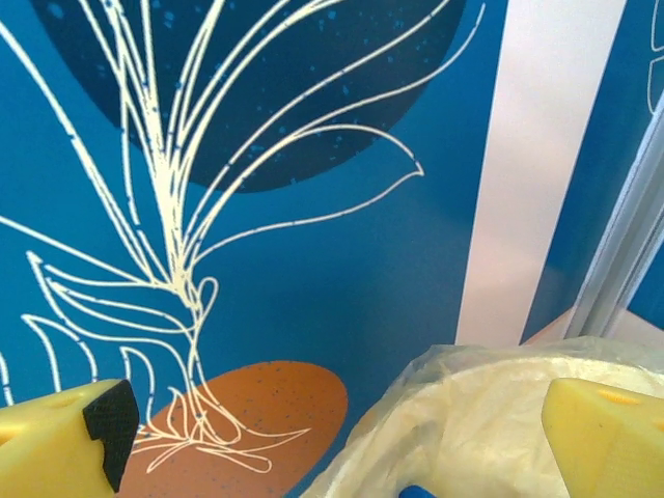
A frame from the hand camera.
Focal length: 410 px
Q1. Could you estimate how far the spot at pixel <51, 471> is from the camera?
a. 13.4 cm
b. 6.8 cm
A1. b.

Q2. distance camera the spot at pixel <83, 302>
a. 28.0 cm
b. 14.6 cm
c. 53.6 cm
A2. b.

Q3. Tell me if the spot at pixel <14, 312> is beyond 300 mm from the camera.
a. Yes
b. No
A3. b.

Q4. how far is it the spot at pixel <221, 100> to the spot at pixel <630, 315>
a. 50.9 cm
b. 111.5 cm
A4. a.

